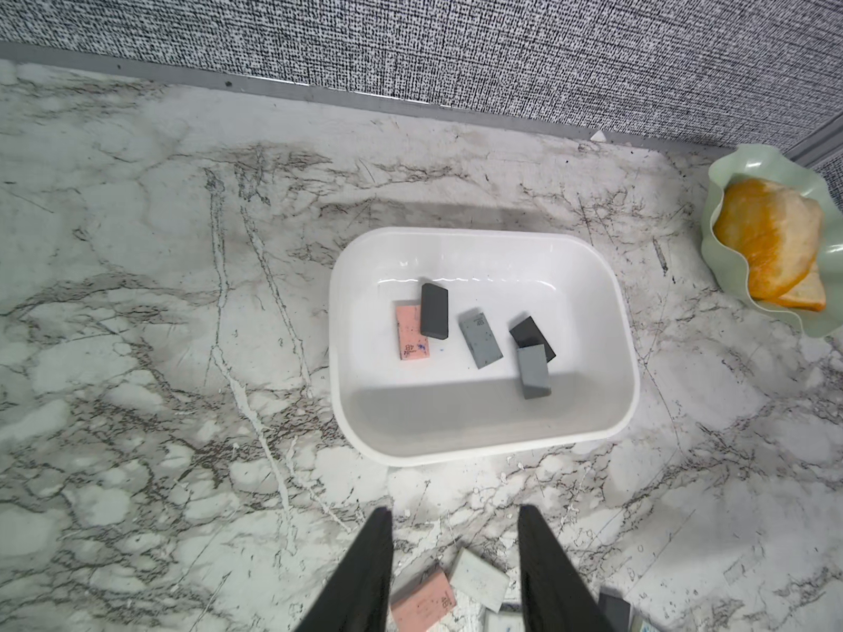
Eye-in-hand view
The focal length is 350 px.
Suppose the image were accidentally flipped horizontally. Would the pink eraser at (408, 312) then show up to the left or right of the grey eraser at (535, 376)? Answer: right
The arm nudges the grey eraser at (535, 376) directly toward the pink eraser at (408, 312). In which image direction does the grey eraser at (535, 376) move, right or left? Answer: left
